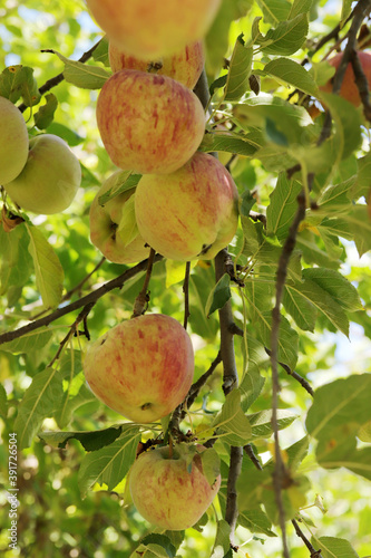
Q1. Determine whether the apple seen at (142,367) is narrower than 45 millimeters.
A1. No

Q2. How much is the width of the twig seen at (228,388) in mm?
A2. 11

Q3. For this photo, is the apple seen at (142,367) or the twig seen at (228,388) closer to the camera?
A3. apple

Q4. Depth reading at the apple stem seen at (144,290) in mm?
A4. 556

